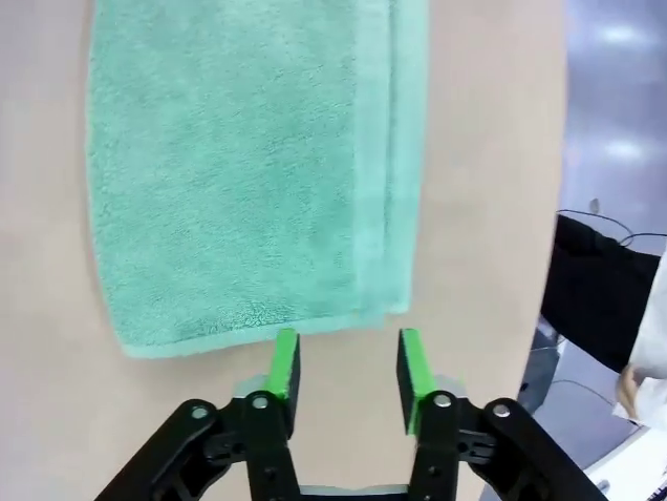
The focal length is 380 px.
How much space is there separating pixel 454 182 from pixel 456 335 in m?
0.109

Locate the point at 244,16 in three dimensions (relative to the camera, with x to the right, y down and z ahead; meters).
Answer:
(-0.046, -0.122, 0.169)

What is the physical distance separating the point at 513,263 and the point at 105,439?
315 mm

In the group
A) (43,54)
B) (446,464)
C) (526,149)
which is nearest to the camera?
(446,464)

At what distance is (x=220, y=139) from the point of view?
183 millimetres

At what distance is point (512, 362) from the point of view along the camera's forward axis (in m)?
0.288

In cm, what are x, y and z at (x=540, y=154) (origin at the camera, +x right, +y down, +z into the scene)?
(14.9, -7.0, 24.2)

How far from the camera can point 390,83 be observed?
199mm

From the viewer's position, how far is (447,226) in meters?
0.234

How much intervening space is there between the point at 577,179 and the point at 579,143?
0.156 m

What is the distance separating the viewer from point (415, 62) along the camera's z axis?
200 millimetres

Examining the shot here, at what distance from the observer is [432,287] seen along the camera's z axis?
0.795 feet

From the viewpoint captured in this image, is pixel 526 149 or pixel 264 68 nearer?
pixel 264 68

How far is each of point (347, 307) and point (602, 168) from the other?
1770mm

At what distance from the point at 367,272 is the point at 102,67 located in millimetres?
188

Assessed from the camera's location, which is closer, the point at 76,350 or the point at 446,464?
the point at 446,464

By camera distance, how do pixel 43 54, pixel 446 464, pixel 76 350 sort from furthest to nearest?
pixel 76 350 → pixel 43 54 → pixel 446 464

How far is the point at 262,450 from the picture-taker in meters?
0.083

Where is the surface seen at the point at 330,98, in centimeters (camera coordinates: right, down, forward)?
(-0.1, -8.1, 19.3)

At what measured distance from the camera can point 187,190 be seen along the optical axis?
0.185m

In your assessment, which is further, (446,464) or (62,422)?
(62,422)

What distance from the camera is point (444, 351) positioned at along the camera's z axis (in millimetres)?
260

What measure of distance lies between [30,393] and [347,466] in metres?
0.239
